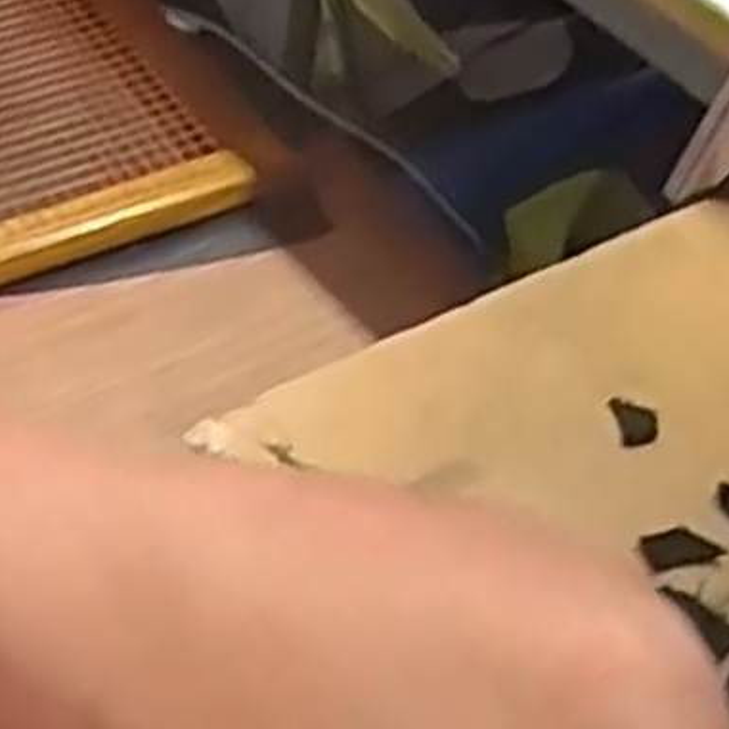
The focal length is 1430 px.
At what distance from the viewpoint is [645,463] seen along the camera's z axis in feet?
1.428

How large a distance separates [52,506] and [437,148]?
843 millimetres

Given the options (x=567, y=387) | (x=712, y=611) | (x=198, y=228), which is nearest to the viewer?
(x=712, y=611)

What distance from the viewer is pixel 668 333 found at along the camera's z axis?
48.0cm

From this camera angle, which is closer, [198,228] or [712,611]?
[712,611]

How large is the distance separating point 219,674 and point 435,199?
32.04 inches

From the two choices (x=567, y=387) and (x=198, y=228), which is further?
(x=198, y=228)

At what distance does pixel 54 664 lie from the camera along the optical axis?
0.158 m

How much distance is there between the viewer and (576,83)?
3.554ft

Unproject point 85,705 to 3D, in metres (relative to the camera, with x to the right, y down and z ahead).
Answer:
(-0.031, 0.038, 0.157)

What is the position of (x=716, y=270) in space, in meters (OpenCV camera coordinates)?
(0.120, -0.032, 0.509)

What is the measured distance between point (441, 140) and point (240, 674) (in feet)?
2.832

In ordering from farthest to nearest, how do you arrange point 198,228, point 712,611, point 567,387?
point 198,228 > point 567,387 > point 712,611

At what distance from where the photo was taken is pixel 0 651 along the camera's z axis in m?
0.160

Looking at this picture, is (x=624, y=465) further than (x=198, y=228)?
No

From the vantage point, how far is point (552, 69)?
3.610 ft

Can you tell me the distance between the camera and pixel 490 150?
3.255ft

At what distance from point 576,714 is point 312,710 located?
31 mm

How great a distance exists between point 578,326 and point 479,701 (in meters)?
0.317

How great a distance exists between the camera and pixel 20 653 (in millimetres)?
159

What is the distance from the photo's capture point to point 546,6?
46.39 inches

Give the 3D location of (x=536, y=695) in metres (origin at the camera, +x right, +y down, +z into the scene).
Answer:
(0.020, 0.038, 0.164)

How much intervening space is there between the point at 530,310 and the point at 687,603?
11.7 centimetres
